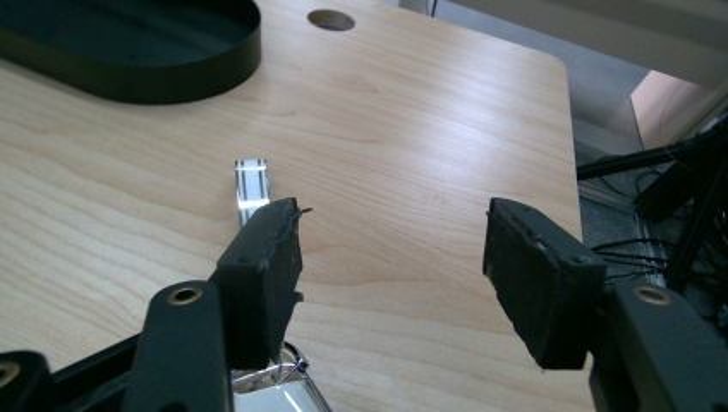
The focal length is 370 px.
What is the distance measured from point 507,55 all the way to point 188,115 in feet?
1.065

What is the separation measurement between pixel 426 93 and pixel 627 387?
288mm

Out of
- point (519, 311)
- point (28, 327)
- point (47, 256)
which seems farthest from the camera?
point (47, 256)

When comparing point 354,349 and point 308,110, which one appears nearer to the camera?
point 354,349

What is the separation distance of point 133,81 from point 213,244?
0.132 m

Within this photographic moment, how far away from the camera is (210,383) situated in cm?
4.9

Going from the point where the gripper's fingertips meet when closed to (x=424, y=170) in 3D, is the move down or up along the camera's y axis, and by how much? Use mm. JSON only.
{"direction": "up", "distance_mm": 30}

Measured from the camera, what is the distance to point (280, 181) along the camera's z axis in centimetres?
22.8

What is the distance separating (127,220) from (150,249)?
0.024 m

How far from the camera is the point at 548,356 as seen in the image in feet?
0.240

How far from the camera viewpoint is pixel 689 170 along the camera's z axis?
109.9cm

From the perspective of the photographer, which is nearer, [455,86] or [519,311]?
[519,311]

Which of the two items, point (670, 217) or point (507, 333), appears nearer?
point (507, 333)

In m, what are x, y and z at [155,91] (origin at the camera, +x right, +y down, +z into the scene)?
(-0.139, -0.076, 0.248)

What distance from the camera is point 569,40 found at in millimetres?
1290

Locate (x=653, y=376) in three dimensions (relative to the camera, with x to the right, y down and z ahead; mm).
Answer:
(40, 23, 51)

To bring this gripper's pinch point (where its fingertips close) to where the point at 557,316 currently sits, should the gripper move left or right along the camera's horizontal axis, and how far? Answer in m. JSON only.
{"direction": "right", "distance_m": 0.028}

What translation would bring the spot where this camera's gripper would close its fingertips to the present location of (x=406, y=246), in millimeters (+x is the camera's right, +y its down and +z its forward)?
(15, 17, 99)

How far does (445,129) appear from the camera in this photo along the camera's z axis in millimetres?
291

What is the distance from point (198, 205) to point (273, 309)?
0.153 metres

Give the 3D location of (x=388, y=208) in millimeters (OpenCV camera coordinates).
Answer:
(16, 2, 228)

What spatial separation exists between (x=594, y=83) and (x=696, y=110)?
0.590 meters

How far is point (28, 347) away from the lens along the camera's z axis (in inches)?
5.88

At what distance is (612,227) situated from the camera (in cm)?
121.7

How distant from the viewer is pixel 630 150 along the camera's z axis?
152.8cm

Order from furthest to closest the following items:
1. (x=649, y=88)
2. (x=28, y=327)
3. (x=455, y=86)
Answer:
(x=649, y=88)
(x=455, y=86)
(x=28, y=327)

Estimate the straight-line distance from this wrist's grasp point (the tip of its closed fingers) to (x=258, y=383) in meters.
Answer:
0.086
